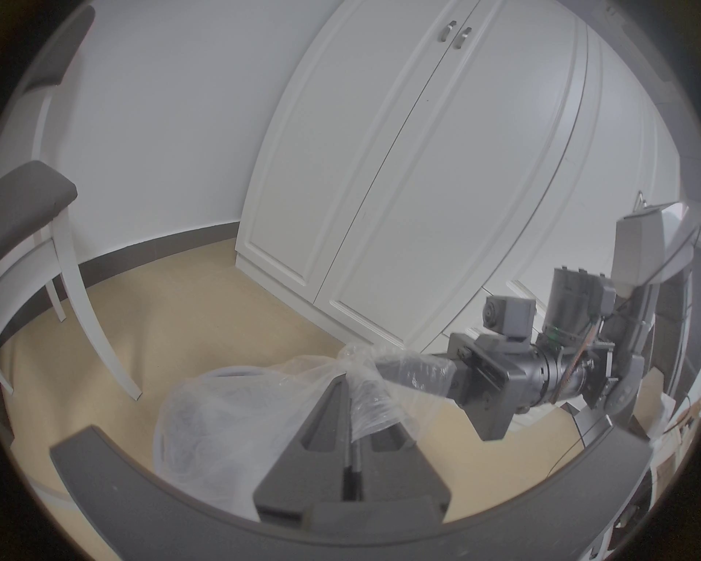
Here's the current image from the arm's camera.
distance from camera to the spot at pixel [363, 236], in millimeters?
Close to 515 millimeters.
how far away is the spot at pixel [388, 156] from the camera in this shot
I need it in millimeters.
418 millimeters.
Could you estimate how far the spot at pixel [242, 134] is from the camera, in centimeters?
Depth: 58.0 centimeters.
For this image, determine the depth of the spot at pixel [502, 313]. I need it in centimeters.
It's 11.6 centimeters away.
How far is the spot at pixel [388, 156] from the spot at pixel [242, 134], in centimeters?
Estimated: 62.3 centimeters.
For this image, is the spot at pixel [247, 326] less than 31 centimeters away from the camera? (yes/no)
no
